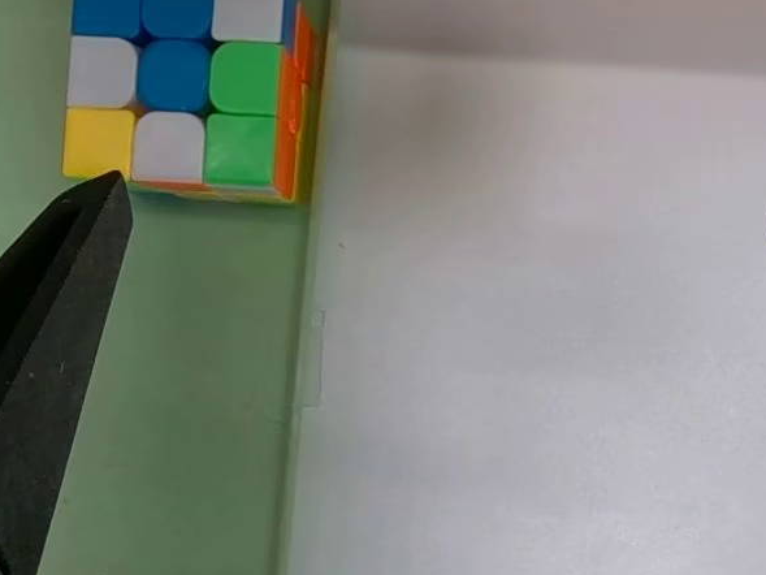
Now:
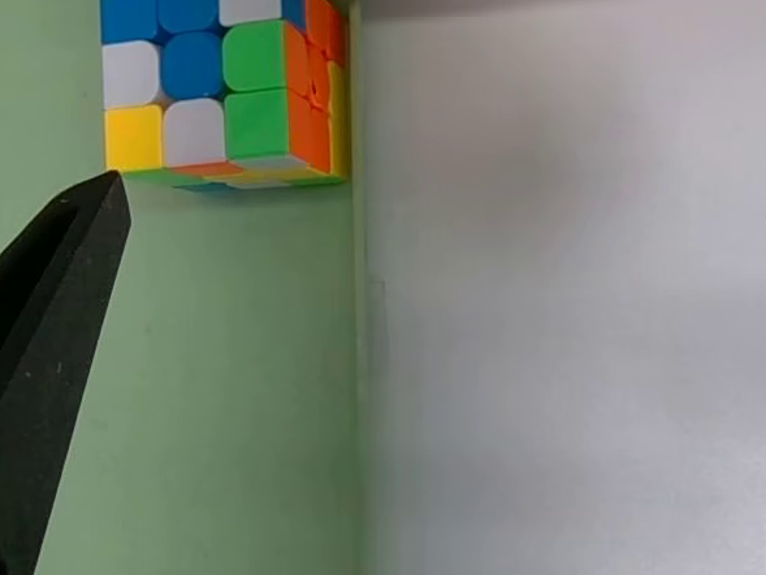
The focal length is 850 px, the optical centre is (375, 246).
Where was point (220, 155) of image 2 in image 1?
[196, 175]
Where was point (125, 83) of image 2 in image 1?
[95, 81]
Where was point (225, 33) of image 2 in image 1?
[216, 47]
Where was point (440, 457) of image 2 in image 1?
[362, 493]
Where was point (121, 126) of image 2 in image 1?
[85, 127]
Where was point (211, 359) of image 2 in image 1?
[131, 372]
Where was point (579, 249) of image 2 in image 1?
[521, 303]
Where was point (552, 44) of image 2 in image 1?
[518, 100]
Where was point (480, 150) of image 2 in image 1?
[437, 193]
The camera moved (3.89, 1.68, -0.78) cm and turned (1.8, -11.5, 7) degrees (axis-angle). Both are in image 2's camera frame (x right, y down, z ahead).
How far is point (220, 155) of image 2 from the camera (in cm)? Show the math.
Same point in image 1: (196, 175)
Lens distortion: small
With the camera's turn undone = (196, 175) rotated by (-1.8, 11.5, -7) degrees = (363, 215)
Parallax in x = 363 - 220 = 143 px
Pixels from centre = 363 - 375 = -12 px
Depth = (focal length * move right - pixels from centre * move ahead) / parallax = (850 * 3.89 - (-12) * (-0.78)) / 143 = (3306.5 - 9.36) / 143 = 3297.14 / 143 = 23.1 cm
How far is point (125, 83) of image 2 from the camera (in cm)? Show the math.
Same point in image 1: (95, 81)
Lens distortion: small
With the camera's turn undone = (95, 81) rotated by (-1.8, 11.5, -7) degrees = (260, 139)
Parallax in x = 260 - 125 = 135 px
Pixels from centre = 260 - 375 = -115 px
Depth = (focal length * move right - pixels from centre * move ahead) / parallax = (850 * 3.89 - (-115) * (-0.78)) / 135 = (3306.5 - 89.7) / 135 = 3216.8 / 135 = 23.8 cm
